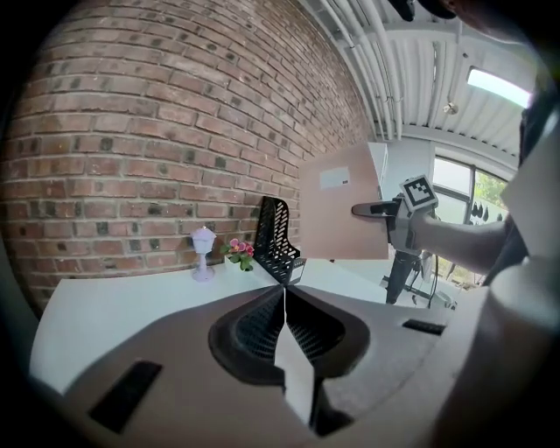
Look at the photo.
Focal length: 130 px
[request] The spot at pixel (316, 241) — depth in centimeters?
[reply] 37.2
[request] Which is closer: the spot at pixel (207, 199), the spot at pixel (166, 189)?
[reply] spot at pixel (166, 189)
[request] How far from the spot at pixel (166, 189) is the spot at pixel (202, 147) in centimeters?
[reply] 17.3
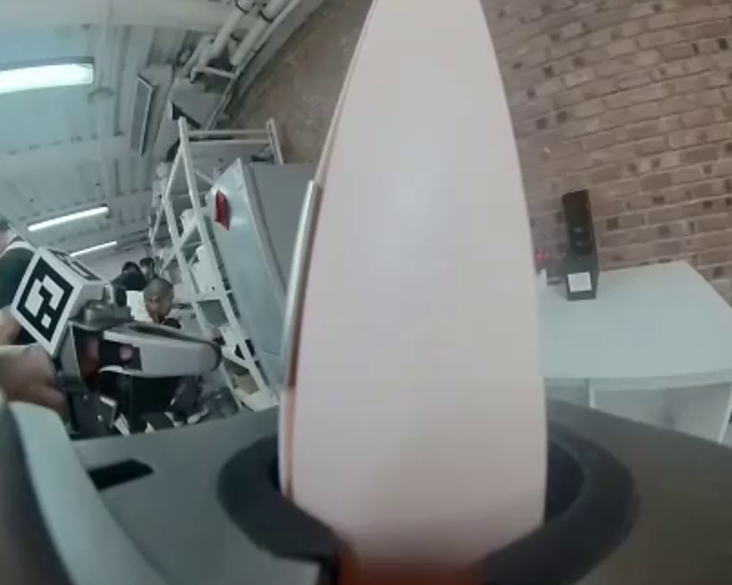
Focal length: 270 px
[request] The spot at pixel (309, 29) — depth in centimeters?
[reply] 125.6
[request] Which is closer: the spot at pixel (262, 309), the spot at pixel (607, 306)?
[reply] spot at pixel (607, 306)
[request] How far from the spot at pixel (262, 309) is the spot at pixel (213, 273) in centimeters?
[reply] 44.3
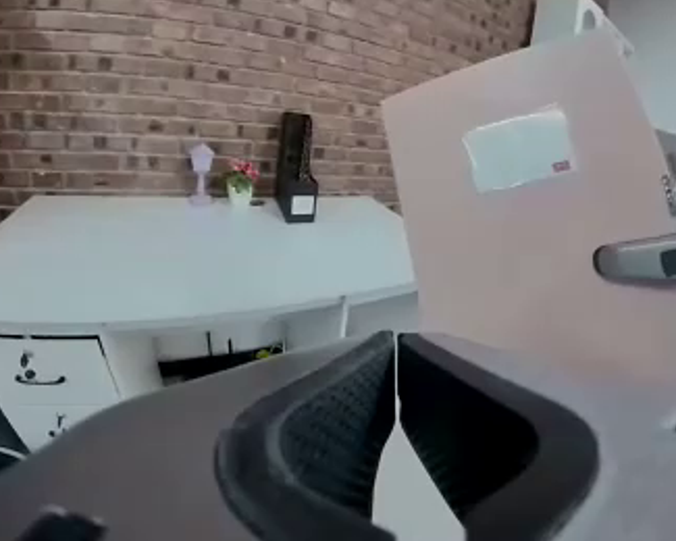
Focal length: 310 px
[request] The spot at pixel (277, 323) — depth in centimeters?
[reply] 131.2
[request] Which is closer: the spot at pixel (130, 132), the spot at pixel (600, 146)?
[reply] spot at pixel (600, 146)
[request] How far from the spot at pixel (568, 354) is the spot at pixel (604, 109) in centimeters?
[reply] 20.7
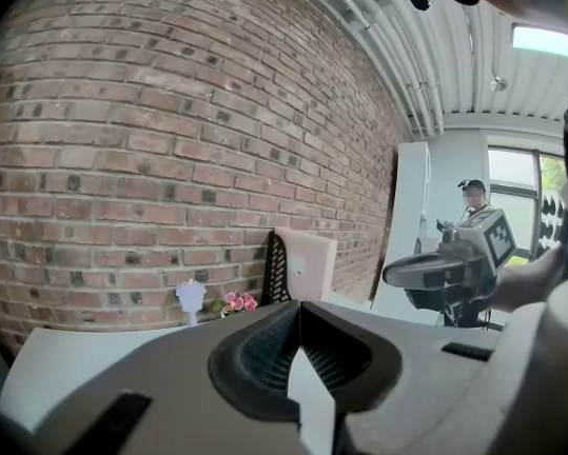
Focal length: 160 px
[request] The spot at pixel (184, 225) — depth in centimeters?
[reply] 39.7
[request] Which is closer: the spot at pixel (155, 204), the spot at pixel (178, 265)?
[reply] spot at pixel (155, 204)
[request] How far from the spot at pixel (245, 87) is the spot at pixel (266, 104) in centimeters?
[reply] 9.0
